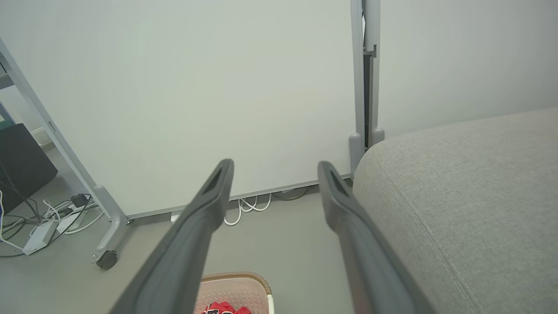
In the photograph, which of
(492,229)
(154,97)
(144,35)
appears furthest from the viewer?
(154,97)

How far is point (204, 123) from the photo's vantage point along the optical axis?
0.67m

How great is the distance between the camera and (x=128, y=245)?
2.647 feet

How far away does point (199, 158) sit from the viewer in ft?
2.40

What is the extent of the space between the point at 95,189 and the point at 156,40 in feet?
1.96

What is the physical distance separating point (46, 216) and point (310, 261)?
1360 millimetres

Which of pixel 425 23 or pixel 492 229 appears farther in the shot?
pixel 425 23

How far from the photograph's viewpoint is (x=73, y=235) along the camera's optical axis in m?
0.93

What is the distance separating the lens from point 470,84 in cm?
63.7

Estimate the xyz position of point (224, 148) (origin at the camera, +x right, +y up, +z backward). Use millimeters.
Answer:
(-178, 22, -715)

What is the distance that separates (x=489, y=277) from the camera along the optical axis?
187mm

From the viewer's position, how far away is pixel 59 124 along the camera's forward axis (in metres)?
0.65

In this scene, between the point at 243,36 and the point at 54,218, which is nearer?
the point at 243,36

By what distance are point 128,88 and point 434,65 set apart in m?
0.90

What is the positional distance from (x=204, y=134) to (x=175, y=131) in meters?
0.09

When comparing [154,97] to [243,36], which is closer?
[243,36]

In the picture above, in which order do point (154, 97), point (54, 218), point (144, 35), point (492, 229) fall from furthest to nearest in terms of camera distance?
point (54, 218)
point (154, 97)
point (144, 35)
point (492, 229)

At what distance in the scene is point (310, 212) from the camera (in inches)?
30.67

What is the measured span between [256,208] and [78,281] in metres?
0.67

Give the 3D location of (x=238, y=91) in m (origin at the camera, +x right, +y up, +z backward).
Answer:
(-0.115, 0.187, -0.628)

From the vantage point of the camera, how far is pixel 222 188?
8.5 centimetres

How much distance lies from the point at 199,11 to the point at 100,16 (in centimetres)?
26.0

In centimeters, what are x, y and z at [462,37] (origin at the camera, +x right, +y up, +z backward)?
(52.1, 33.2, -57.0)
